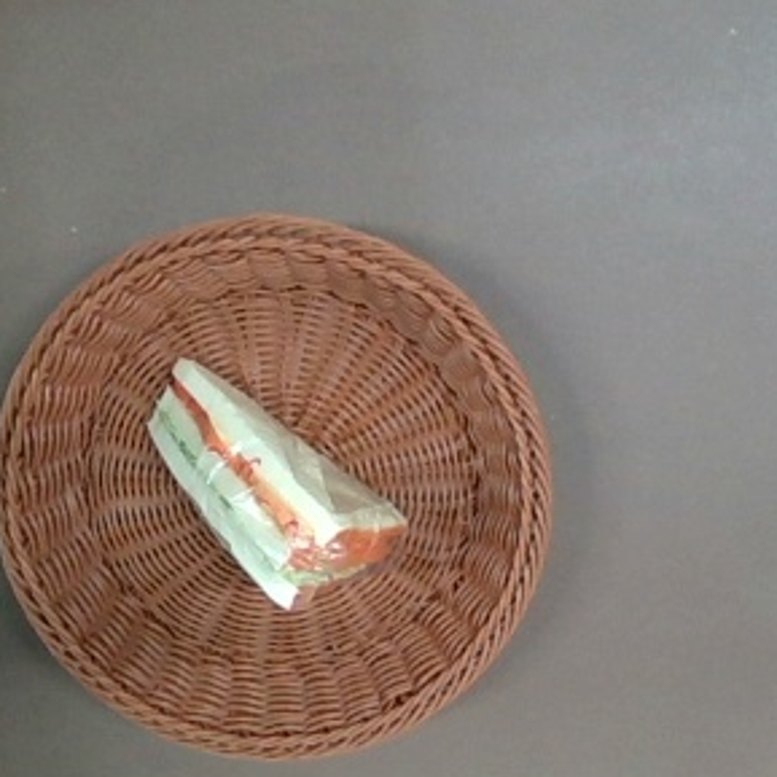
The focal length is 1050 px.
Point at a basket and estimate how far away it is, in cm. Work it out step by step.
Pixel: (73, 584)
Opposite edges: (270, 216), (270, 756)
Size in pixels = 756 - 216 = 540 px
Physical size ≈ 29.2 cm
Depth = focal length × physical size / size in pixels = 1050 × 29.2 / 540 = 56.8 cm
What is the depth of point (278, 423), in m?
0.592
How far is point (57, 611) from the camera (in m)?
0.568
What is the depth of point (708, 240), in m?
0.589
